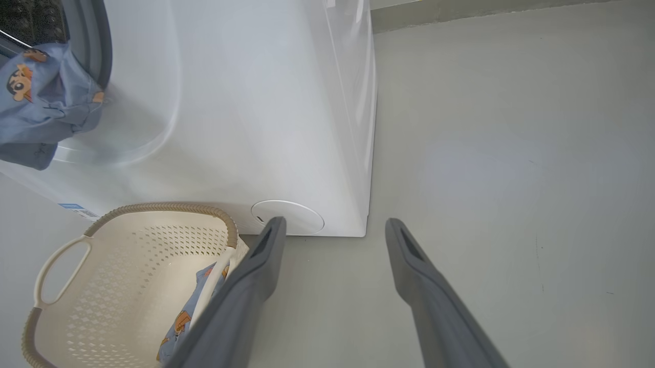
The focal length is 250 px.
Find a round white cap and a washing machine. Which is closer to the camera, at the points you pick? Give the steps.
Round white cap: pixel (293, 216), depth ≈ 35.5 cm
Washing machine: pixel (245, 112), depth ≈ 20.8 cm
Comparison: 20.8 < 35.5
Closer: washing machine
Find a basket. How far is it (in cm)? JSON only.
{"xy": [133, 286], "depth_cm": 42.8}
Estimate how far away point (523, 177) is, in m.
0.388
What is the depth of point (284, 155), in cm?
24.8
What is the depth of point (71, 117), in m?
0.222
